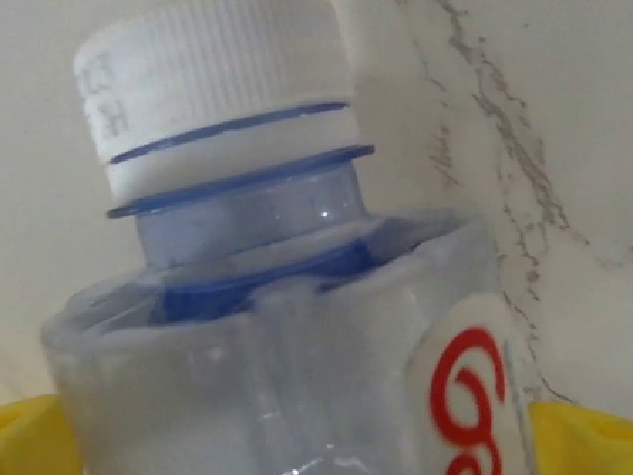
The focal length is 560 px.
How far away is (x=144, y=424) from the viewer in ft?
0.205

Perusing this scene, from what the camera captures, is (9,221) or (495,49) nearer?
(9,221)

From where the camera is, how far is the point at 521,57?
113 mm

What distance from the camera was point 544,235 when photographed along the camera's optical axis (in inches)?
4.62

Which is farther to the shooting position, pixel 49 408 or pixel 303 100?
pixel 49 408

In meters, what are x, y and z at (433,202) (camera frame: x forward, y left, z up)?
(0.109, -0.023, 0.007)

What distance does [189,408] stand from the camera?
0.059m

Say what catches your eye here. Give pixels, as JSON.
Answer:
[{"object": "clear white-capped bottle", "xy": [269, 455]}]

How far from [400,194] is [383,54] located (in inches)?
1.02

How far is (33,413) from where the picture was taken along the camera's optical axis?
0.080 meters

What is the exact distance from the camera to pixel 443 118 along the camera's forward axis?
0.109 metres

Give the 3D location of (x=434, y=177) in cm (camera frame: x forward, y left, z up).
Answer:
(10.9, -2.3, 1.2)

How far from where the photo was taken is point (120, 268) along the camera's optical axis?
3.66 inches

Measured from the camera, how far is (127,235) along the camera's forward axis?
0.306 ft

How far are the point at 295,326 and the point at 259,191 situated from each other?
0.056ft

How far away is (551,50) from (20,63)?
0.099m

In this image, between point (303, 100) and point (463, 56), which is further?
point (463, 56)

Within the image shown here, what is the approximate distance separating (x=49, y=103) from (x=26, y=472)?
0.056 m
